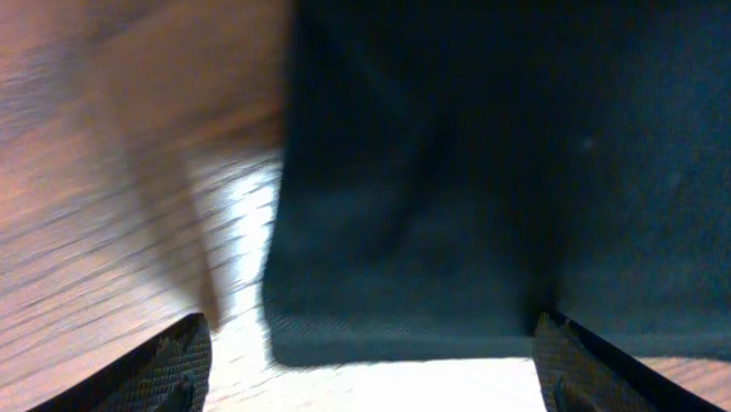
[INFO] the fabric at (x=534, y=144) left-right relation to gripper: right
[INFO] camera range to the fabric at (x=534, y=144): 80 millimetres
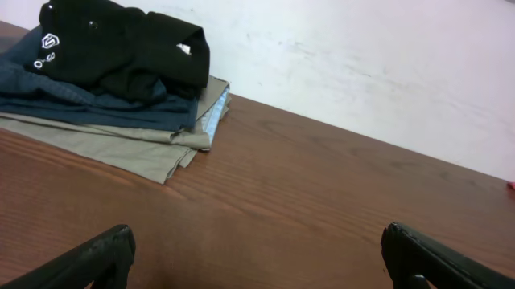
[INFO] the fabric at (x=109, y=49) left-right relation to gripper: left
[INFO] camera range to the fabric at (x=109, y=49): 349 millimetres
